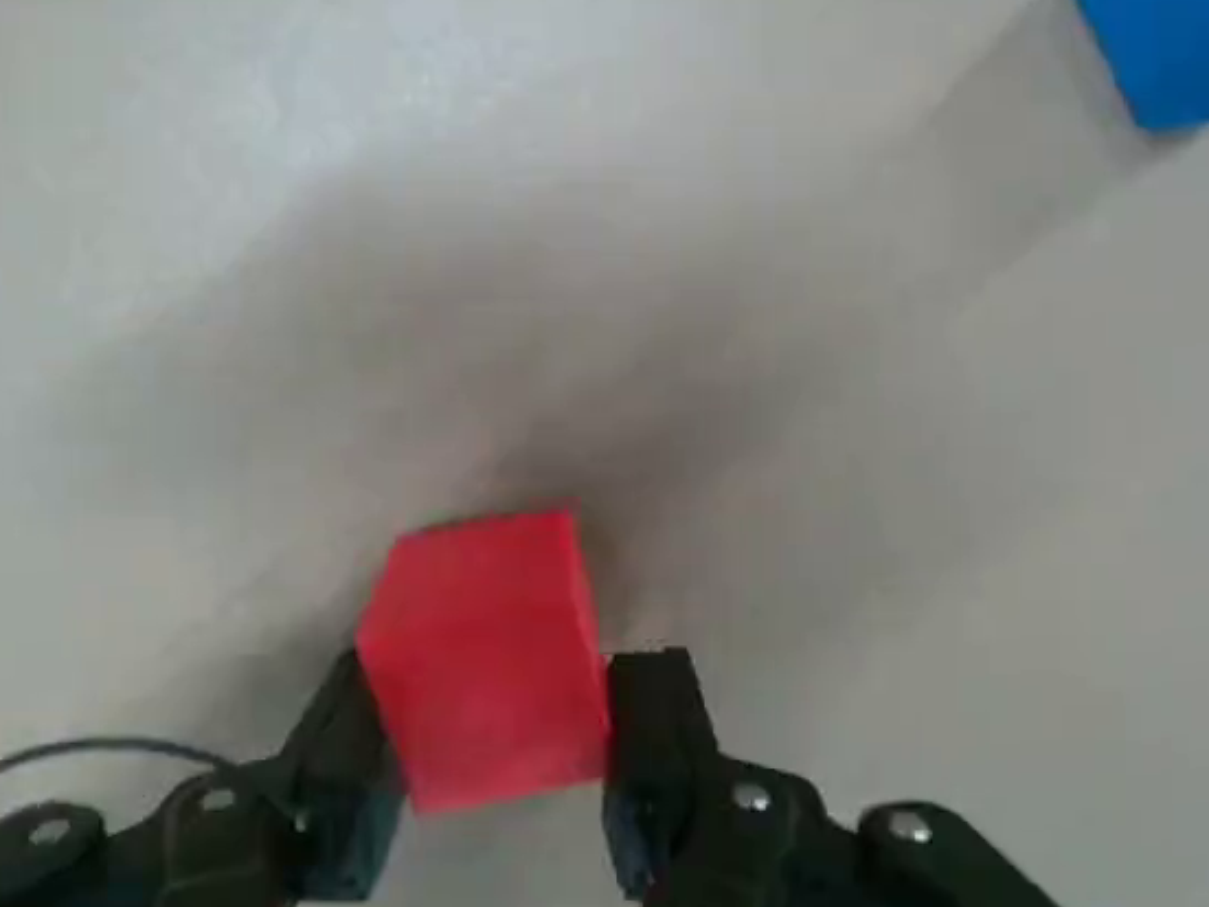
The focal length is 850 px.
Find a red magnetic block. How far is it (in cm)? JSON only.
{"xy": [479, 629], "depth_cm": 11.9}
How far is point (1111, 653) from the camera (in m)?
0.191
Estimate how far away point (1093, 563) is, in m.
0.185
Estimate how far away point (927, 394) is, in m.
0.172
